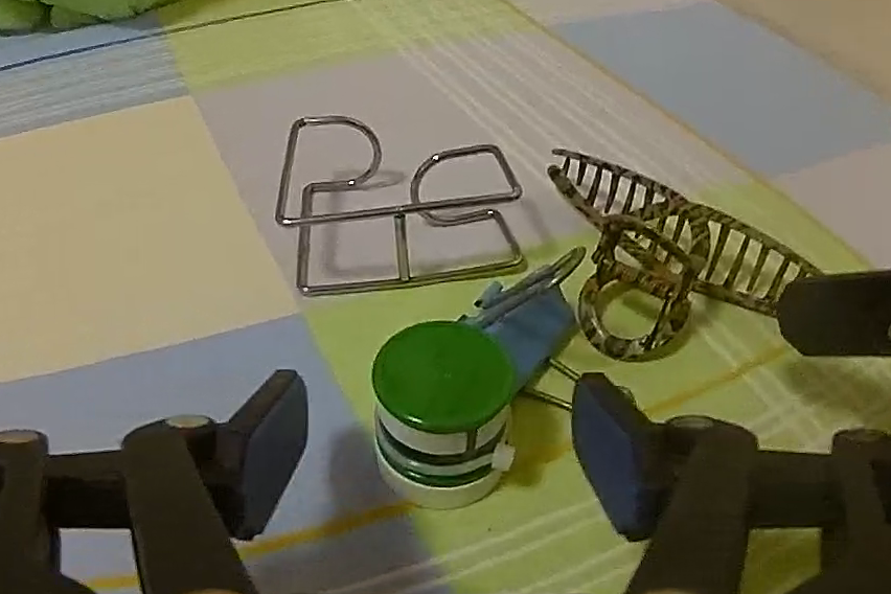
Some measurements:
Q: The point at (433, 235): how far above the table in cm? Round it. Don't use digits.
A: Zero centimetres.
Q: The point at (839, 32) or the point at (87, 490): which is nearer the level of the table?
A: The point at (839, 32).
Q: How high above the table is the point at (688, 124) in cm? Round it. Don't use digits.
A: Zero centimetres.
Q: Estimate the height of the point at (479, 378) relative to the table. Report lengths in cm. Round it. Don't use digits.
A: Three centimetres.
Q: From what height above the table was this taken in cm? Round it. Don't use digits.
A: Sixteen centimetres.
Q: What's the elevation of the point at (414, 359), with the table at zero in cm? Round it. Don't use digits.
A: Three centimetres.
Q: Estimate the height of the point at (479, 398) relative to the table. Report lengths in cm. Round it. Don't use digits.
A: Three centimetres.
